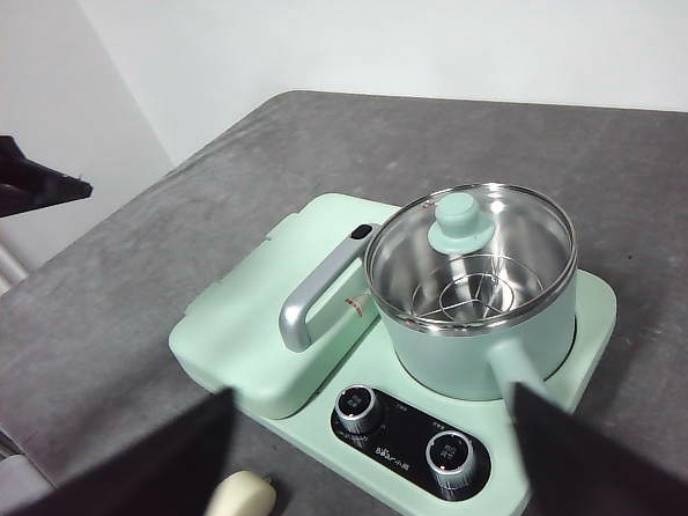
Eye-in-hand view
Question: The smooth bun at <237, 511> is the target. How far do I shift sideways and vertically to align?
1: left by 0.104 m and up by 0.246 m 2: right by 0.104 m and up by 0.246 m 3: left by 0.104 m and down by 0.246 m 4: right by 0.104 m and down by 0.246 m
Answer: 3

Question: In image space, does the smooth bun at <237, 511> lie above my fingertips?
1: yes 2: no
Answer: 2

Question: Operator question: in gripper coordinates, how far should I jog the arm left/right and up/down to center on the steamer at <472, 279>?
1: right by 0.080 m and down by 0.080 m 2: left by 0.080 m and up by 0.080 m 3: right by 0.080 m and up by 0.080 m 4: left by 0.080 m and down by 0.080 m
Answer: 1

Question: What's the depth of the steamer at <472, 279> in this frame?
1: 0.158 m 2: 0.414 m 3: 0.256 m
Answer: 2

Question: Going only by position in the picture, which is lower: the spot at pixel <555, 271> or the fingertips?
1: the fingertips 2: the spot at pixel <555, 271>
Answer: 1

